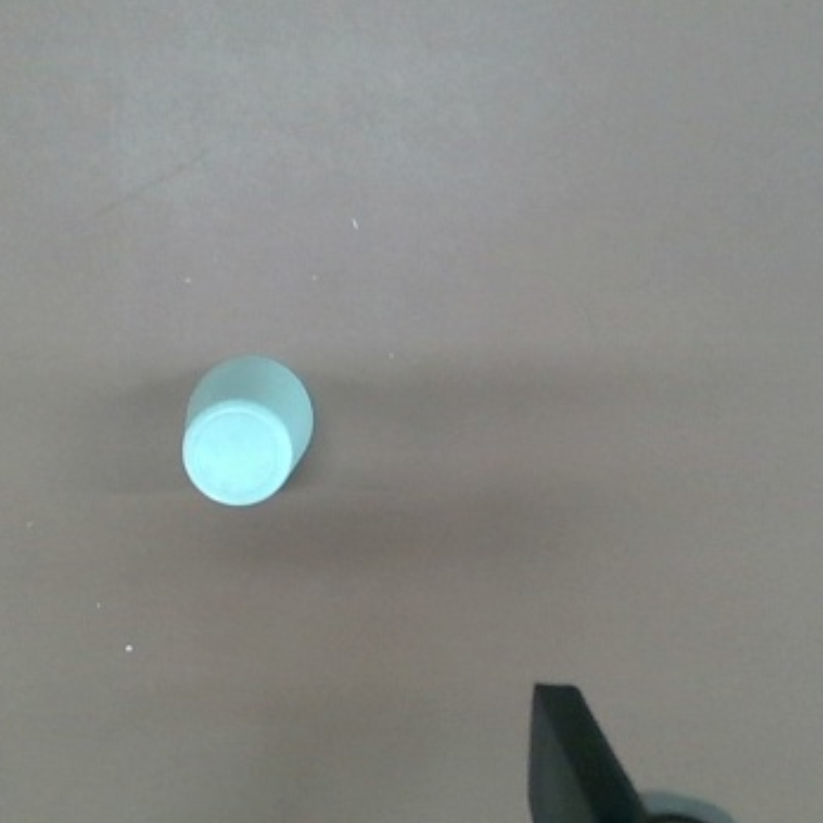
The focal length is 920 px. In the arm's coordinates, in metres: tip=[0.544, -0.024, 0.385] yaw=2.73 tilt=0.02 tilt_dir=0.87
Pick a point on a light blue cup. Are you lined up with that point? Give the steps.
Light blue cup: pixel (247, 432)
Spot straight below the gripper: (311, 380)
Gap right in the picture ≈ -0.030 m
Gap up in the picture ≈ -0.013 m
Picture right, in the arm's axes = (cos(yaw), sin(yaw)) = (cos(2.73), sin(2.73)) = (-0.916, 0.400)
Picture up, in the arm's axes = (-sin(yaw), cos(yaw)) = (-0.400, -0.916)
Move = gap right · picture right + gap up · picture up = -0.030 · (-0.916, 0.400) + (-0.013) · (-0.400, -0.916) = (0.033, 0.000) m
Target = tip + move = (0.544, -0.024) + (0.033, 0.000) = (0.577, -0.024) m
Length of the move = √(0.033² + 0.000²) = 0.033 m
Lined up (within 0.02 m)? 0.033 ≥ 0.02, so no
